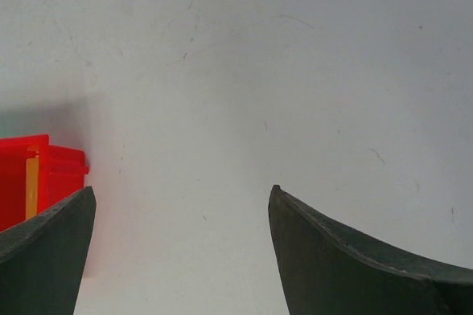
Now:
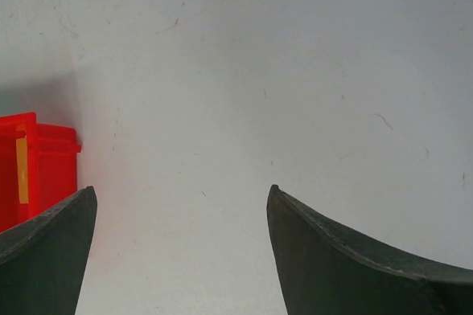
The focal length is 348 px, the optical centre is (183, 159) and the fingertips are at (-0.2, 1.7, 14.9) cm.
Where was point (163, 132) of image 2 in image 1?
[168, 158]
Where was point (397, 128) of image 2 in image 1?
[390, 162]
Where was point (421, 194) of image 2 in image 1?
[412, 226]
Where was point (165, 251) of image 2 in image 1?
[165, 273]
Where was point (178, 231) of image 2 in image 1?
[179, 254]
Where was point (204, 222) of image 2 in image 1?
[204, 247]
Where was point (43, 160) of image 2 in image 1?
[53, 180]
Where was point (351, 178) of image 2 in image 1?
[346, 209]
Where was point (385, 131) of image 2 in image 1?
[378, 165]
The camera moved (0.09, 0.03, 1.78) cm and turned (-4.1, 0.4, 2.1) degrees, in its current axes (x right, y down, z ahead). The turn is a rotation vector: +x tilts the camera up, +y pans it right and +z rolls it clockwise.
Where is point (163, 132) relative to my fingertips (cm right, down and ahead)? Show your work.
Same point in image 1: (168, 158)
Lens distortion: small
Corrected for the turn = (168, 158) rotated by (4.1, -0.4, -2.1) degrees = (165, 134)
Shift in x = 165 − 163 = 2 px, too small to triangulate
Depth ≈ 37.8 cm
Right of the camera = (x − centre x) × depth / focal length = (163 − 183) × 37.8 / 348 = -2.2 cm
Down from the camera = (y − centre y) × depth / focal length = (132 − 159) × 37.8 / 348 = -2.9 cm
From the fingertips = (right, down, depth) − fingertips = (-2.2, -2.9, 37.8) − (-0.2, 1.7, 14.9) = (-2.0, -4.6, 22.9) cm
Would the fingertips close on that exact spot? no
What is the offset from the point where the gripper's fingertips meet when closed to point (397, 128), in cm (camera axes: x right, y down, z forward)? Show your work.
Same point in image 1: (390, 162)
Lens distortion: small, but the parallax is too slight for a reliable depth
Depth ≈ 29.4 cm
Right of the camera ≈ 18.3 cm
Down from the camera ≈ -2.7 cm
From the fingertips = (right, down, depth) − fingertips = (18.3, -2.7, 29.4) − (-0.2, 1.7, 14.9) = (18.5, -4.4, 14.5) cm
Would the fingertips close on that exact spot? no
